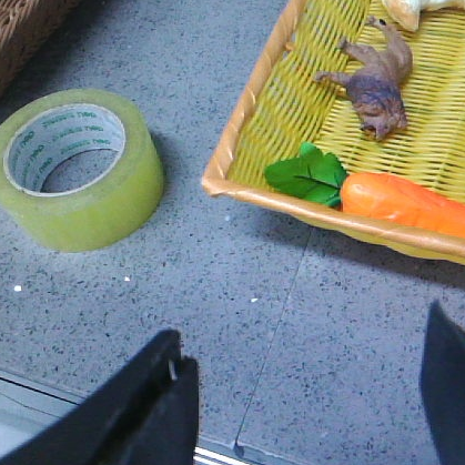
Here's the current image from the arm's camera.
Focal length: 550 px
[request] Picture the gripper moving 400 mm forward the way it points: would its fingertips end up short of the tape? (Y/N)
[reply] N
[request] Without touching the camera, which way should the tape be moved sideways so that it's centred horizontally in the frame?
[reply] right
